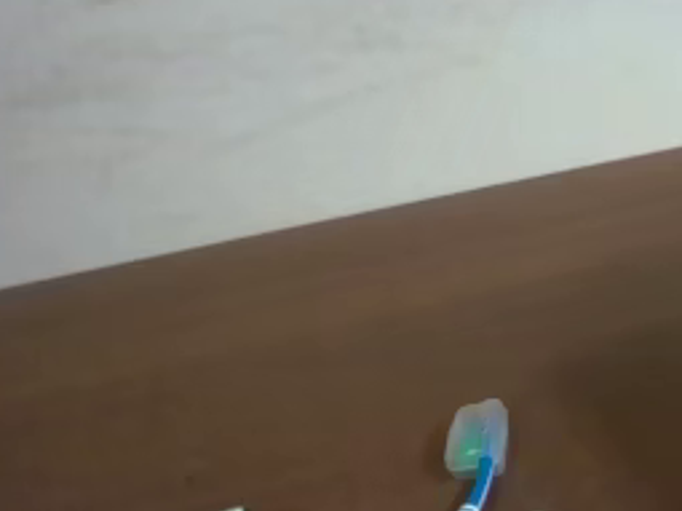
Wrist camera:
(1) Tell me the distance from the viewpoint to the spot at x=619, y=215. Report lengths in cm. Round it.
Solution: 56 cm.
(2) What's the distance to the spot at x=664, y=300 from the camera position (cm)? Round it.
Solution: 45 cm.
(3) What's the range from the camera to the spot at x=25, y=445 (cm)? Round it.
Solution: 46 cm.
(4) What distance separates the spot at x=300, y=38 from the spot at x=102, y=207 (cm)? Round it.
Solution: 17 cm.
